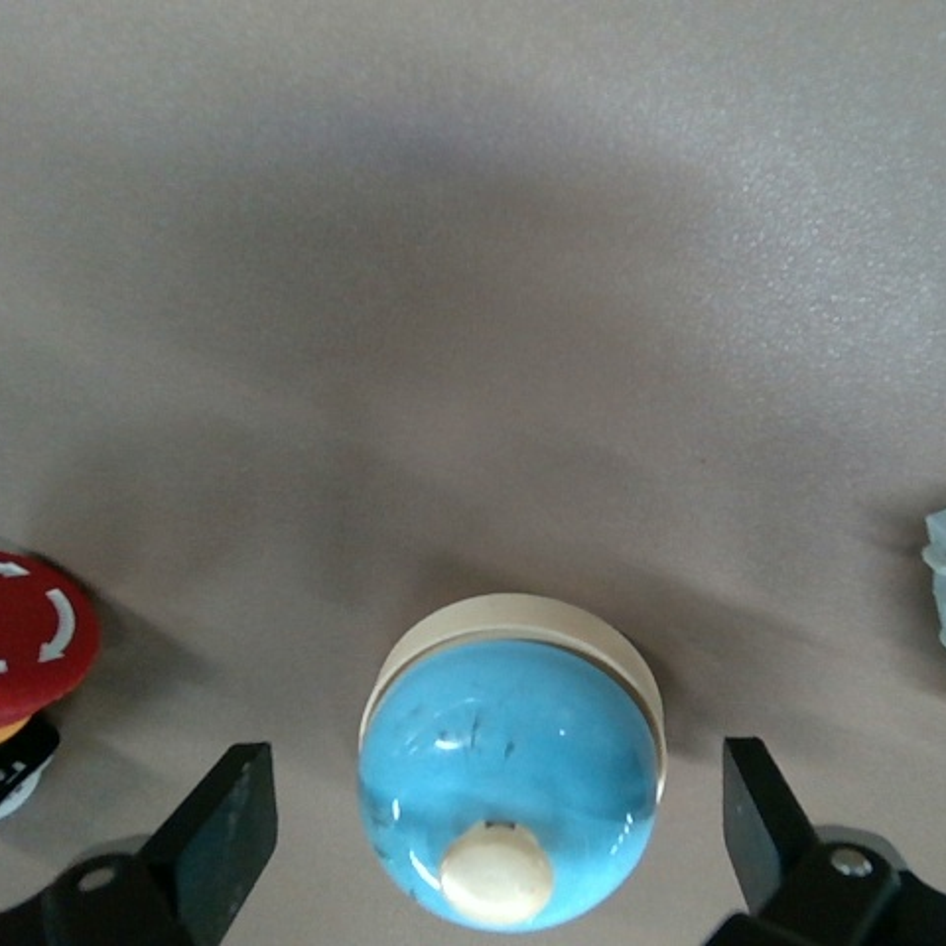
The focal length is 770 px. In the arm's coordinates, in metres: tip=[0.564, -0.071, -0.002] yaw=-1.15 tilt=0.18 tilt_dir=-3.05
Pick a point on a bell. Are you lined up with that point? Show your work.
Bell: at (507, 789)
Where the gripper would land: (498, 753)
Gap right in the image ≈ 0.006 m
Gap up in the image ≈ 0.017 m, ignoring height (the point only appears below the landing spot because of the viewpoint)
Image right, in the arm's axes = (cos(yaw), sin(yaw)) = (cos(-1.15), sin(-1.15)) = (0.408, -0.913)
Image up, in the arm's axes = (-sin(yaw), cos(yaw)) = (0.913, 0.408)
Move = gap right · image right + gap up · image up = 0.006 · (0.408, -0.913) + 0.017 · (0.913, 0.408) = (0.018, 0.001) m
Target = tip + move = (0.564, -0.071) + (0.018, 0.001) = (0.582, -0.070) m
Length of the move = √(0.018² + 0.001²) = 0.018 m
Lined up (within 0.02 m)? 0.018 < 0.02, so yes
